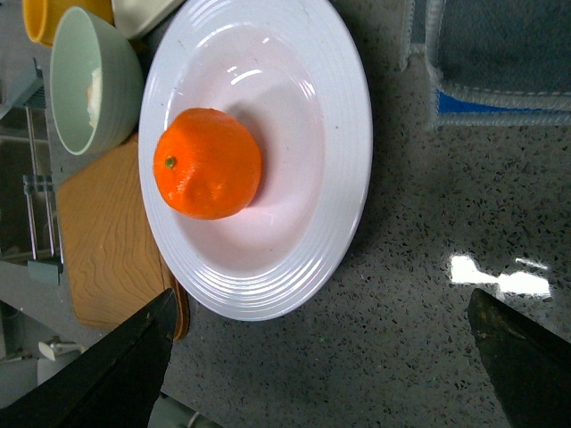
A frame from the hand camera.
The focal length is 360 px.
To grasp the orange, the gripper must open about 71mm.
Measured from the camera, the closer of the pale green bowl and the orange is the orange.
